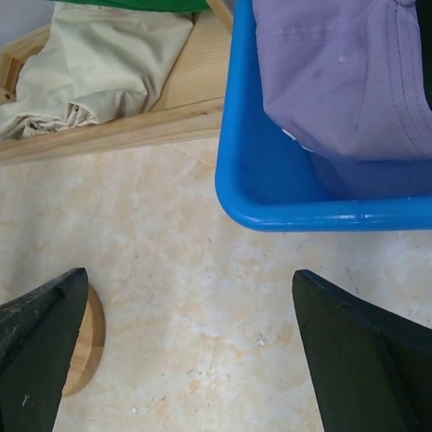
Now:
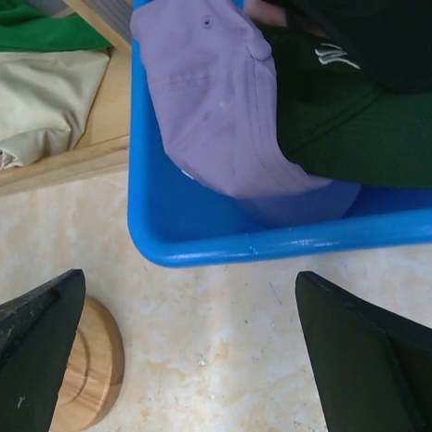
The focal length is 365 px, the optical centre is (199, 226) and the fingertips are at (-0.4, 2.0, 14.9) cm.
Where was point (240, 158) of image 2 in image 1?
[370, 111]
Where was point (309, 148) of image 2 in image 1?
out of view
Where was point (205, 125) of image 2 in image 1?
[318, 81]
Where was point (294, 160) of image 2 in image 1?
out of view
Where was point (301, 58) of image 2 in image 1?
out of view
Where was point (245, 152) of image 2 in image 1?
[378, 104]
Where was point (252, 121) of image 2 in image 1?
[392, 68]
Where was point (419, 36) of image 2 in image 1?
out of view
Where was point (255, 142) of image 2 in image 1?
[393, 92]
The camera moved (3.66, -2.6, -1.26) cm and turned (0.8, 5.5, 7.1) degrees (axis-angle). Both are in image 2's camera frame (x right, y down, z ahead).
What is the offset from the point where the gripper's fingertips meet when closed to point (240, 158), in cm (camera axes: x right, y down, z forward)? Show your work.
In image 1: (370, 111)
Lens distortion: small
With the camera's turn undone = (370, 111) rotated by (-0.8, -5.5, -7.1) degrees = (314, 103)
Shift in x = 314 - 240 = 74 px
Pixels from centre = 314 - 199 = 115 px
Depth = (focal length * move right - pixels from centre * move ahead) / shift = (365 * 3.66 - 115 * (-1.26)) / 74 = (1335.9 - (-144.9)) / 74 = 1480.8 / 74 = 20.0 cm
Right of the camera = (x - centre x) * depth / focal length = (240 - 199) * 20.0 / 365 = 2.2 cm
Down from the camera = (y - centre y) * depth / focal length = (158 - 226) * 20.0 / 365 = -3.7 cm
From the fingertips = (right, down, depth) - fingertips = (2.2, -3.7, 20.0) - (-0.4, 2.0, 14.9) = (2.6, -5.7, 5.1) cm
Is that point where the fingertips would close? no
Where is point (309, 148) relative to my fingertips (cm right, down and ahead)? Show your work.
In image 1: out of view, so can't triangulate
Estimated depth ≈ 20.2 cm
Right of the camera = (x - centre x) * depth / focal length = (309 - 199) * 20.2 / 365 = 6.1 cm
Down from the camera = (y - centre y) * depth / focal length = (148 - 226) * 20.2 / 365 = -4.3 cm
From the fingertips = (right, down, depth) - fingertips = (6.1, -4.3, 20.2) - (-0.4, 2.0, 14.9) = (6.5, -6.3, 5.3) cm
Is that point where the fingertips would close? no
